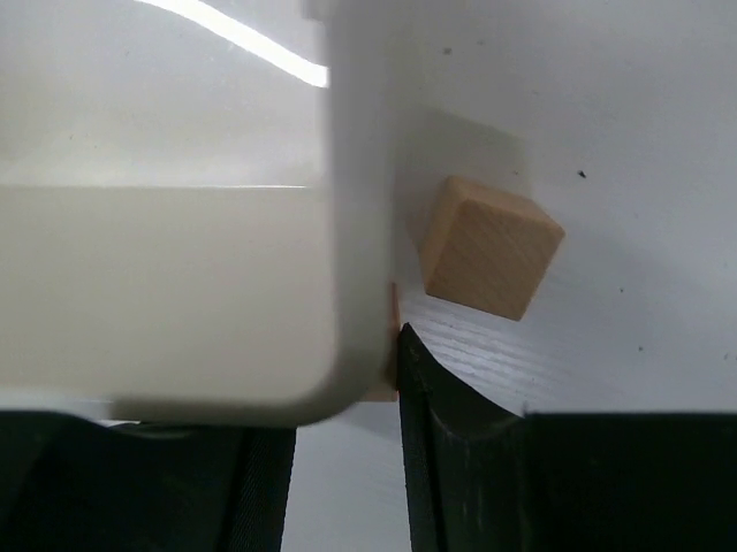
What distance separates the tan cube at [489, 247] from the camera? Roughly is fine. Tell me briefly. Estimated at 124 mm.
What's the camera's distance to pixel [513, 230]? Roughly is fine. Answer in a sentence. Pixel [513, 230] sits about 122 mm away.
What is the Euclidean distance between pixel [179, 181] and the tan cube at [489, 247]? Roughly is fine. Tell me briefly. Close to 101 mm.
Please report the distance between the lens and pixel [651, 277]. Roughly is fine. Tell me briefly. About 156 mm from the camera.
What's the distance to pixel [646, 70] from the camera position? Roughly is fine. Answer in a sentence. I'd say 130 mm.
